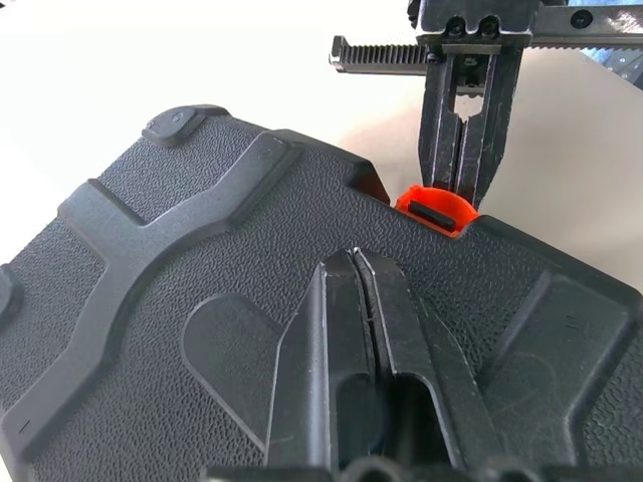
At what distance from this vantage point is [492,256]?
0.326ft

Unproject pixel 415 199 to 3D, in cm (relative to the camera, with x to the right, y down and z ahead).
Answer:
(3.1, -1.5, 13.2)

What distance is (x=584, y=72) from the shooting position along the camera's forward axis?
0.582ft

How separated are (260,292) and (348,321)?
0.051 meters

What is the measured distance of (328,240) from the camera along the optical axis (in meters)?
0.114

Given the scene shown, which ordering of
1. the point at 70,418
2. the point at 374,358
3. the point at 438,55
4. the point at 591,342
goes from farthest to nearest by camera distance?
the point at 438,55
the point at 70,418
the point at 591,342
the point at 374,358

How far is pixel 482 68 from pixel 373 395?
0.121 m

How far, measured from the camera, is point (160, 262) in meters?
0.125

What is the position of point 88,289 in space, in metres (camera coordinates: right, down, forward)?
(-0.078, 0.016, 0.132)

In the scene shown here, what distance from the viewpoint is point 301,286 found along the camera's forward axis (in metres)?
0.110

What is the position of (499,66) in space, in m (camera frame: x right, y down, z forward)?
(0.057, -0.056, 0.125)

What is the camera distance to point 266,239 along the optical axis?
0.391 feet

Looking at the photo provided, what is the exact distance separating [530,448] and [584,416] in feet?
0.043

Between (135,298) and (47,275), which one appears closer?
(135,298)

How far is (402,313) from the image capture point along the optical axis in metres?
0.069

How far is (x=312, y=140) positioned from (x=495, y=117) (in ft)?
0.200

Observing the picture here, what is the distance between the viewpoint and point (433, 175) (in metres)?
0.140

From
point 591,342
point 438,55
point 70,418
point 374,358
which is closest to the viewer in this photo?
point 374,358

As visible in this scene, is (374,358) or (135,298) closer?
(374,358)

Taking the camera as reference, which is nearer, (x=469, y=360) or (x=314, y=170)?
(x=469, y=360)

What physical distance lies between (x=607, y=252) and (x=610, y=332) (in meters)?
0.067

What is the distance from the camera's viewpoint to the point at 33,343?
0.424 feet
